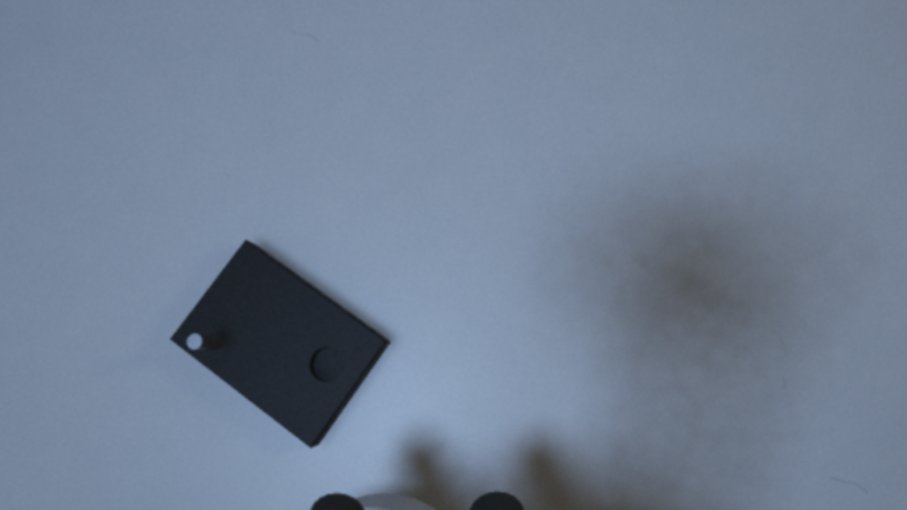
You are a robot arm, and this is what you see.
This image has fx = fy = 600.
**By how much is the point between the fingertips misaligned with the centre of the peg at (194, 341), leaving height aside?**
approximately 8.5 cm

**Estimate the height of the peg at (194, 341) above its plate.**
approximately 1.5 cm

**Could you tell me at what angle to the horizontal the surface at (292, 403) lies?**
approximately 0°

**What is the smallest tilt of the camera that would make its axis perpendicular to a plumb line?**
approximately 79°

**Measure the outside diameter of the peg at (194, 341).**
approximately 0.5 cm

